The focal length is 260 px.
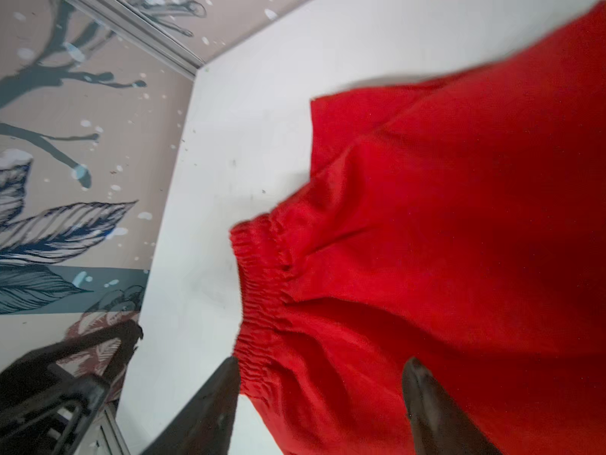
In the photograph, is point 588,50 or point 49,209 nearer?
point 588,50

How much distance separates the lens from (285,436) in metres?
0.189

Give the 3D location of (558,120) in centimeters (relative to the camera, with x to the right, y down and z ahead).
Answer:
(15.0, -5.9, 13.8)

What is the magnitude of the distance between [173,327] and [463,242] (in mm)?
457

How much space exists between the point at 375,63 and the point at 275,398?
30.4 cm

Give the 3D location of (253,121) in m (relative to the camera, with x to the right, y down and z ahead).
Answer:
(-0.073, -0.151, 0.393)

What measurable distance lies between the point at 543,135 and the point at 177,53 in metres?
0.688

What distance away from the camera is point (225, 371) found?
86mm

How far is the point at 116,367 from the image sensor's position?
0.215 metres

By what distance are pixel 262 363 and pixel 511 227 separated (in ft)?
0.666

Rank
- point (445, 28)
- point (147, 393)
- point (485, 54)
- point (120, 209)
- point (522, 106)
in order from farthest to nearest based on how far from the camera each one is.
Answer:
point (120, 209) → point (147, 393) → point (445, 28) → point (485, 54) → point (522, 106)

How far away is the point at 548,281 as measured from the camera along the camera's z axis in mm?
129

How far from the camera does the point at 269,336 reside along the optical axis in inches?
8.64

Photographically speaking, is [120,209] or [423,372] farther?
[120,209]

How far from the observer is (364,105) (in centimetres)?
22.4

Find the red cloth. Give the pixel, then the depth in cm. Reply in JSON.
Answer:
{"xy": [490, 236], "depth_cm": 15.0}

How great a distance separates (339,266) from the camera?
0.666 ft

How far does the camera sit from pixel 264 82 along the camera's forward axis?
15.44 inches
